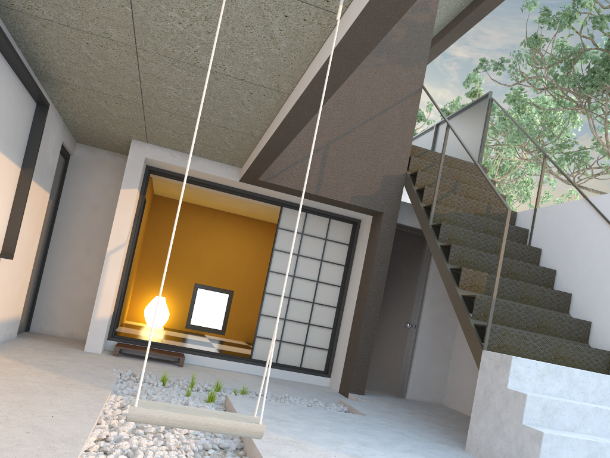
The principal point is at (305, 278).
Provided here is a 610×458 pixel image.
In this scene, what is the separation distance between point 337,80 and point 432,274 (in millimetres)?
3811

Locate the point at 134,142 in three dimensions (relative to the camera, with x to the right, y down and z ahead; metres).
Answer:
(-1.74, -1.39, 5.37)

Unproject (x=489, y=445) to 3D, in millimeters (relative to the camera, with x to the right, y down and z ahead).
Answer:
(1233, 1112, 3506)

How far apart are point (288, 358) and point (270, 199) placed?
73.7 inches

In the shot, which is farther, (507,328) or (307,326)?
(307,326)

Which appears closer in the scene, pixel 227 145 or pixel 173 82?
pixel 173 82

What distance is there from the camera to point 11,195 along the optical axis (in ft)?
13.3

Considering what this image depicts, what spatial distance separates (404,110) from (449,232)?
174 centimetres

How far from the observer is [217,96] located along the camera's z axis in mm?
3756

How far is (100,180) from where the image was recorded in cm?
604

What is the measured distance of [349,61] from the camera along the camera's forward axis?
8.41ft

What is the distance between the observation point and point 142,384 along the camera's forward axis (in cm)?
415

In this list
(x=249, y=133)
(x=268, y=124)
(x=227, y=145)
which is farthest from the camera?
(x=227, y=145)

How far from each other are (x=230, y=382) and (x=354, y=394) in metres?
1.36

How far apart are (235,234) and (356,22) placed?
6.72 metres

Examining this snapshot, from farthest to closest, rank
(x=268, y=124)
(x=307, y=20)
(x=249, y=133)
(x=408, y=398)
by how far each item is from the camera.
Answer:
(x=408, y=398)
(x=249, y=133)
(x=268, y=124)
(x=307, y=20)

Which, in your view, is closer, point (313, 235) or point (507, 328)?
point (507, 328)

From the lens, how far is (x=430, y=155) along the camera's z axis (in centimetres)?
617

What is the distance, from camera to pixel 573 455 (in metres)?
3.13

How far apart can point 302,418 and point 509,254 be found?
265cm

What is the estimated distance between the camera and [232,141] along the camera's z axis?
4735 mm

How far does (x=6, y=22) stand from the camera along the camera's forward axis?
10.6ft

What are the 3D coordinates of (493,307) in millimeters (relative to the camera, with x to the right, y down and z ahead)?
(1369, 208, 3819)
